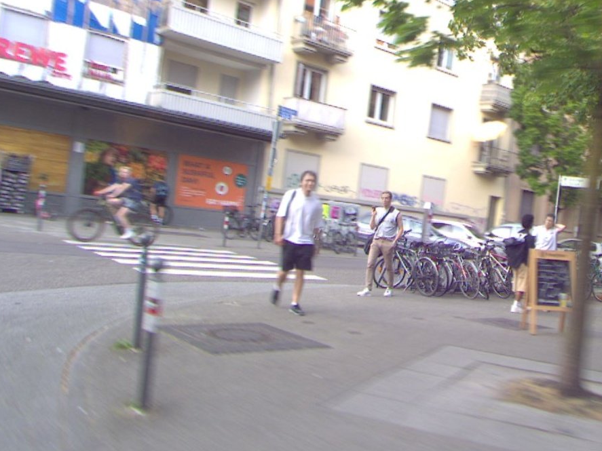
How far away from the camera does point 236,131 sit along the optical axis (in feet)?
78.9

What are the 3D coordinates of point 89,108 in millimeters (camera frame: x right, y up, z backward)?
(-6128, 3358, -21320)

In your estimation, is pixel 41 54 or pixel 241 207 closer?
pixel 41 54

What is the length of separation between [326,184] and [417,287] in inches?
642

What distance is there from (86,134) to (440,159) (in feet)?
54.7

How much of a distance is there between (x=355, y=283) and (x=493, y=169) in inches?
851

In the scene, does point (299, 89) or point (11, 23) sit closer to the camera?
point (11, 23)

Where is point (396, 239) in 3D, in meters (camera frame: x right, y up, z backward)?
(1.71, -0.23, -11.74)

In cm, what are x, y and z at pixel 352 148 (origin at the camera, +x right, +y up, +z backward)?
(233, 322, -2933)

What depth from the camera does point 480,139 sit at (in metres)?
32.7

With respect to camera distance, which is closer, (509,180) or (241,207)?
(241,207)

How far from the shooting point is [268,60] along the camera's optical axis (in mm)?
25466

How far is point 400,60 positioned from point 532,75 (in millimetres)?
1828

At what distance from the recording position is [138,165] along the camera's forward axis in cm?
2397

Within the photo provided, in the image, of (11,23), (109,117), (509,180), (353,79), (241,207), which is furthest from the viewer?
(509,180)

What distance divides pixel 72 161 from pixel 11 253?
10.7m

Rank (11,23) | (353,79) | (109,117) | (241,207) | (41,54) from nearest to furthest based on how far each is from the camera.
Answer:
(41,54)
(11,23)
(109,117)
(241,207)
(353,79)

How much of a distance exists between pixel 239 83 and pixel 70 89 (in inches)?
322

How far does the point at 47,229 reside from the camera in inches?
711

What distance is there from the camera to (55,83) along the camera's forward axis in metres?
22.4

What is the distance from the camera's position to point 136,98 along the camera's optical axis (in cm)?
2386

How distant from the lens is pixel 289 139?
27476 millimetres

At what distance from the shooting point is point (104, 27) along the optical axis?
75.7ft
